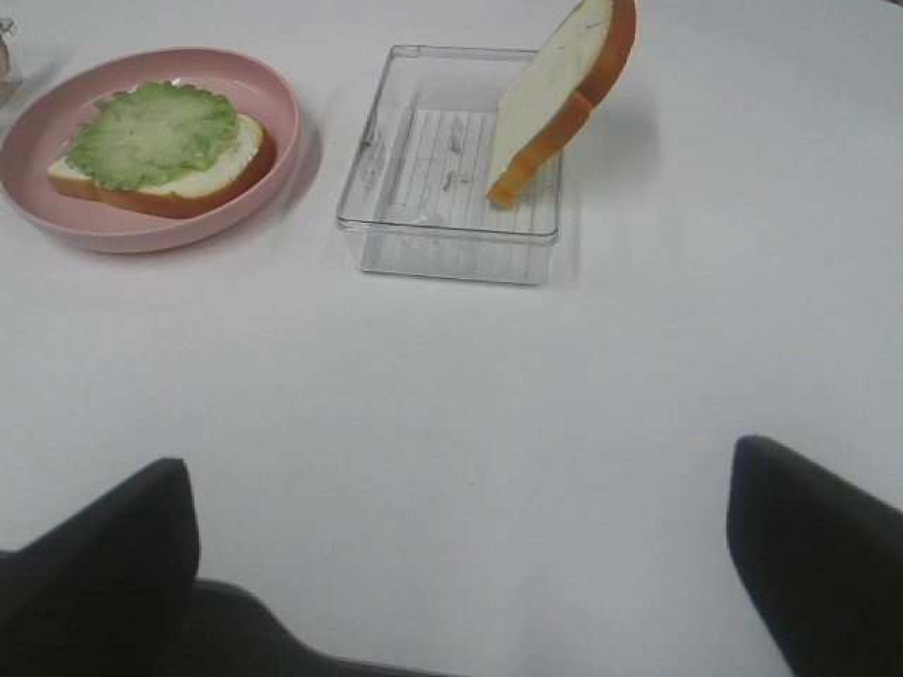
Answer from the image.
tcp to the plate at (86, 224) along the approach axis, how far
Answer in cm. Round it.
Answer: 37 cm more.
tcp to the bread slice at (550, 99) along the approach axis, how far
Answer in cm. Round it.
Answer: 35 cm more.
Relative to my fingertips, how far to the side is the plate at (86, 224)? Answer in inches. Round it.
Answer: My estimate is 9 in to the left.
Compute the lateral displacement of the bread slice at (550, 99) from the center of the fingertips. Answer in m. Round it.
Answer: Just about 0.07 m to the right.
